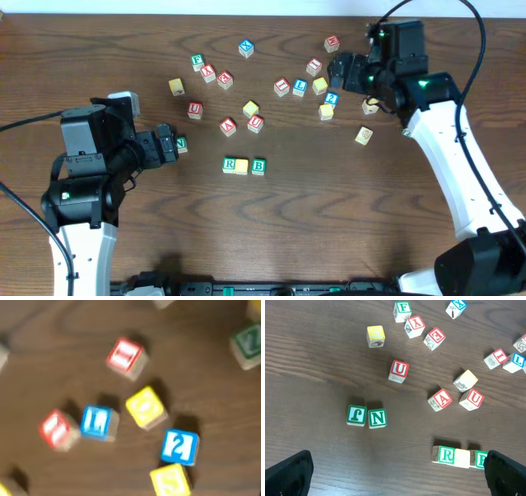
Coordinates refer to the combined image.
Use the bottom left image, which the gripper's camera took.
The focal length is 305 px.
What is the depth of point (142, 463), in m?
0.32
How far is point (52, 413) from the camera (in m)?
0.37
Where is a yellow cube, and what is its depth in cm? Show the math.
Location: (143, 407)
Edges: (133, 417), (161, 398)
Apparent span = sqrt((161 - 133)^2 + (417 - 398)^2) = 34 px
Real span: about 3.3 cm
Depth = focal length * real span / apparent span = 305 * 3.3 / 34 = 29.6 cm
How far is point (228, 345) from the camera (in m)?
0.31
